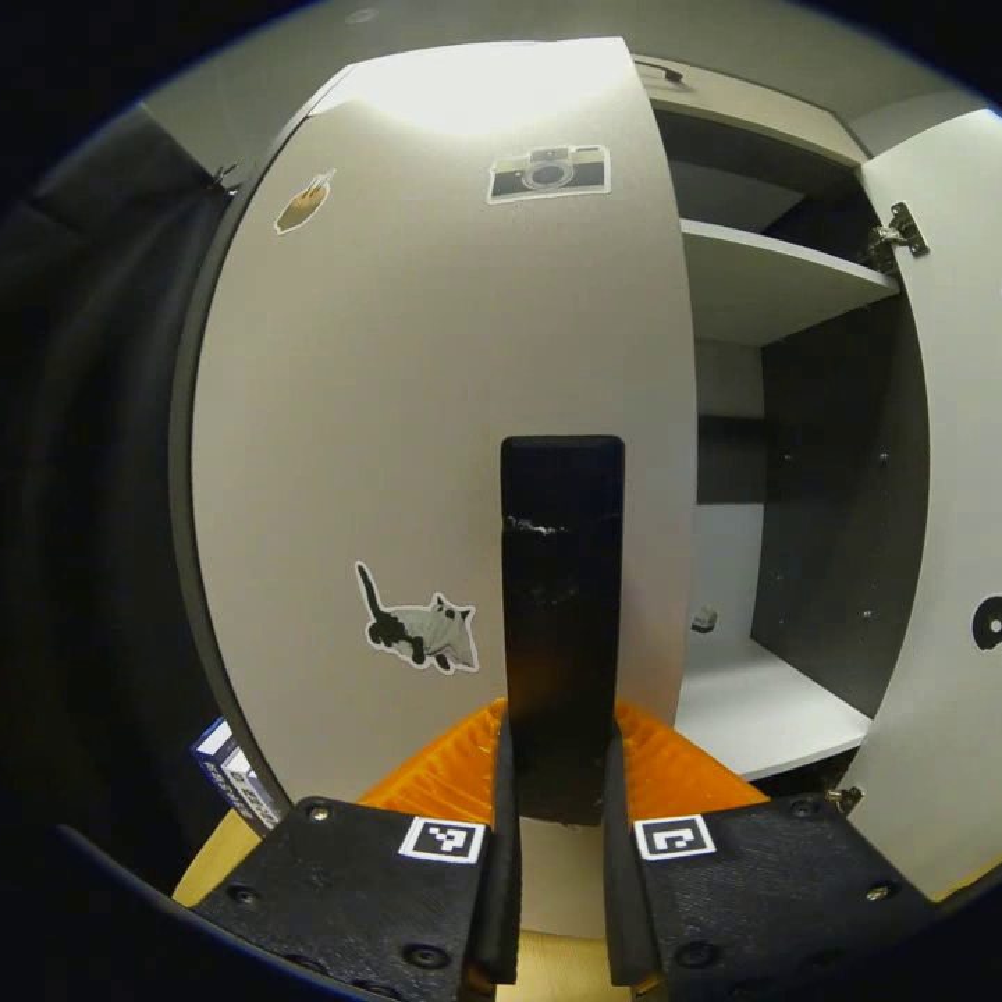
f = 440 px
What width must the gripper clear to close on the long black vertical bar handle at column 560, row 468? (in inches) 1.1in
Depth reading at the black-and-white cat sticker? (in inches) 5.8in
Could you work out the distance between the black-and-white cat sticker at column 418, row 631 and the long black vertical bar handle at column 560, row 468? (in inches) 3.6in
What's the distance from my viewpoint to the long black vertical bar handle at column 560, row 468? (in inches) 4.0in
